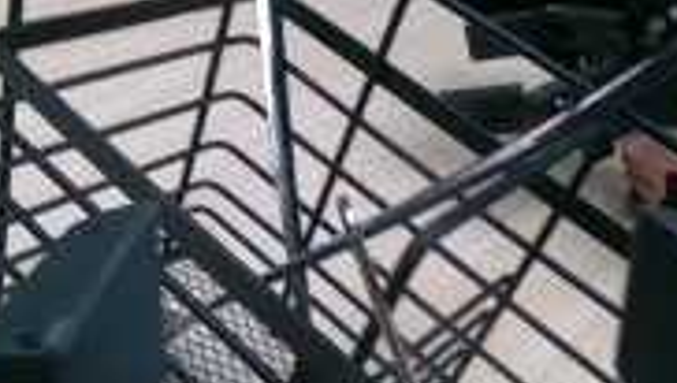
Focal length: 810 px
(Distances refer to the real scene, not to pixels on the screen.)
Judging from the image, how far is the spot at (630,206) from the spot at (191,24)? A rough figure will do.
About 26 centimetres
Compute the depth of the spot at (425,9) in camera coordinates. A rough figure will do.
About 57 centimetres
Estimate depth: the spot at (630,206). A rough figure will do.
About 43 centimetres
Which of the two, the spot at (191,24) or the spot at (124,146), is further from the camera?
The spot at (191,24)
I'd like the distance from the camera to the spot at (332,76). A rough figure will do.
About 46 centimetres
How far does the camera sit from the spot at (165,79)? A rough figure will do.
About 40 centimetres
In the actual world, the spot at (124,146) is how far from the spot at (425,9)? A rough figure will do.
About 28 centimetres
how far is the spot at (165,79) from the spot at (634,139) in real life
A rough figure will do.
About 23 centimetres
